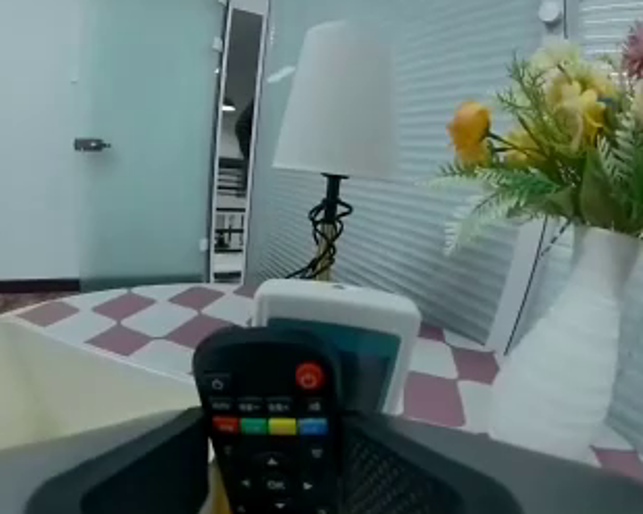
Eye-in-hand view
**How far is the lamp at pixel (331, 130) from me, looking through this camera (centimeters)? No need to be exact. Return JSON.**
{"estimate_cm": 32}

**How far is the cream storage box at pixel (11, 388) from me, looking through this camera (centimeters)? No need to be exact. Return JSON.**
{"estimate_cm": 14}

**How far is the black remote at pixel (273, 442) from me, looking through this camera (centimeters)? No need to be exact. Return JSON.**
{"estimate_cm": 9}

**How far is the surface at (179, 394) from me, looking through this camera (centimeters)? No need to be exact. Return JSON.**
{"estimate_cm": 14}

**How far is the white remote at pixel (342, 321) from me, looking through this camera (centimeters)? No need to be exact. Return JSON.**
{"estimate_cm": 11}

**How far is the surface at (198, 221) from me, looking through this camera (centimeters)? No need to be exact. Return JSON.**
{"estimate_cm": 212}

